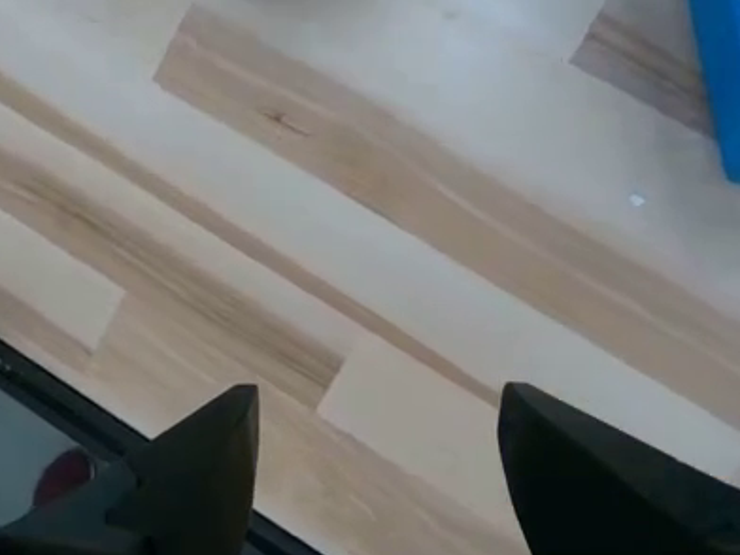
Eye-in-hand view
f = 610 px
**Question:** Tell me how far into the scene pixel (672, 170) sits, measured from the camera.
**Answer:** 0.253 m or so.

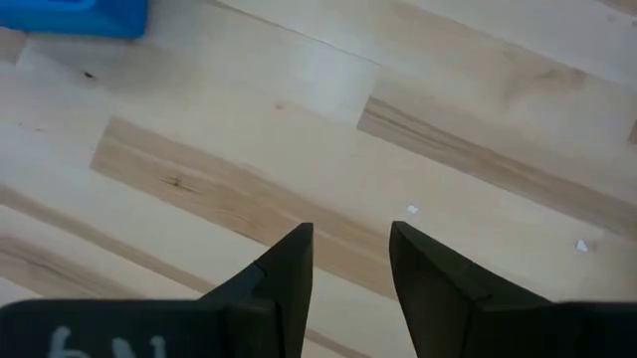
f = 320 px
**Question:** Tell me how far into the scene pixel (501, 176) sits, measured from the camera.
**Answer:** 0.202 m or so.

